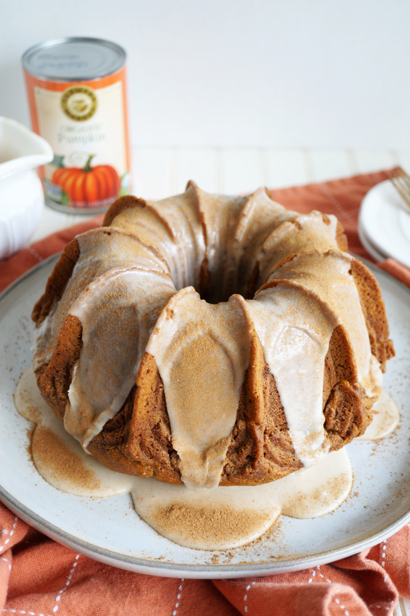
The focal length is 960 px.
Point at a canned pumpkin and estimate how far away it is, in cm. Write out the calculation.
Position in the image: (80, 121)
Endpoints: (70, 39), (93, 211)
Span in the image = sqrt((93 - 70)**2 + (211 - 39)**2) = 174 px
Real span ~ 12.8 cm
Distance = focal length * real span / span in the image = 960 * 12.8 / 174 = 70.6 cm
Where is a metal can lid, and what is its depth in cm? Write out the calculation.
Position in the image: (73, 60)
Endpoints: (21, 61), (125, 57)
Span in the image = sqrt((125 - 21)**2 + (61 - 57)**2) = 104 px
Real span ~ 7.5 cm
Distance = focal length * real span / span in the image = 960 * 7.5 / 104 = 69.2 cm
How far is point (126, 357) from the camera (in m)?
0.498
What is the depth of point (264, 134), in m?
0.883
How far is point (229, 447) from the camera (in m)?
0.497
